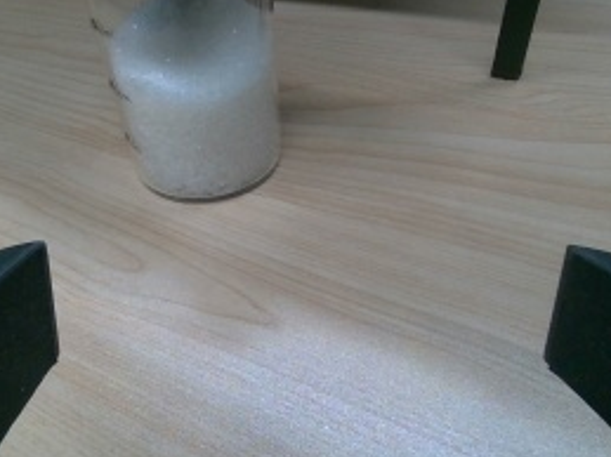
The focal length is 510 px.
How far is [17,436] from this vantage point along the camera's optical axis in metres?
0.156

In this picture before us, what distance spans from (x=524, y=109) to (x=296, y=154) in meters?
0.125

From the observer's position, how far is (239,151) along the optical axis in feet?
0.738

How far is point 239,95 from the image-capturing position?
21.0cm

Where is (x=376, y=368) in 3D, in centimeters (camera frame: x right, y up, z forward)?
(2.3, -4.7, 17.5)

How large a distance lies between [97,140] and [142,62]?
0.101 meters

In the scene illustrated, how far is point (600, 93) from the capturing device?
292 mm

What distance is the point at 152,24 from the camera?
0.597ft

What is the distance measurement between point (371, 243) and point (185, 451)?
0.108 metres

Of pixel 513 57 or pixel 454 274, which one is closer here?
pixel 454 274

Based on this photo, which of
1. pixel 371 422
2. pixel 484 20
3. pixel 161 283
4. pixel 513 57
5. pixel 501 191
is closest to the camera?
pixel 371 422

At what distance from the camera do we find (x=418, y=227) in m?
0.222

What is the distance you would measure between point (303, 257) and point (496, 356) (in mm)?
79

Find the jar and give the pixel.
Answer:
(189, 69)

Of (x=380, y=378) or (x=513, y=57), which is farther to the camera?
(x=513, y=57)

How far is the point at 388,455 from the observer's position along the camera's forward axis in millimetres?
154

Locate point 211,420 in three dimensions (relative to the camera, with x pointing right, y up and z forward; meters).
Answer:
(-0.030, -0.061, 0.161)

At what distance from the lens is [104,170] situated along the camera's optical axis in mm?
256
